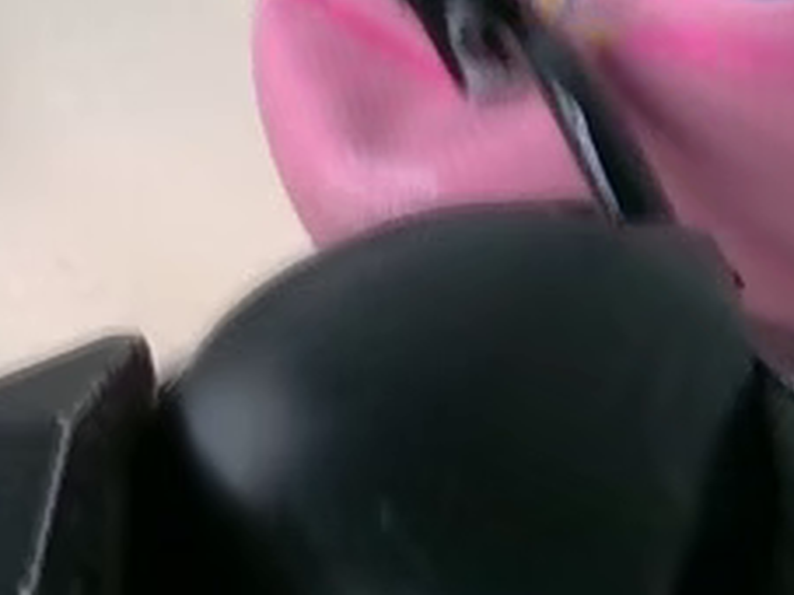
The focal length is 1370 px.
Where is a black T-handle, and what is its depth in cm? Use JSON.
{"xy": [449, 488], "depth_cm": 7.3}
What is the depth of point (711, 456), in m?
0.08
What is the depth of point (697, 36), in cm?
18.2
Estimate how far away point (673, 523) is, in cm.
7.3
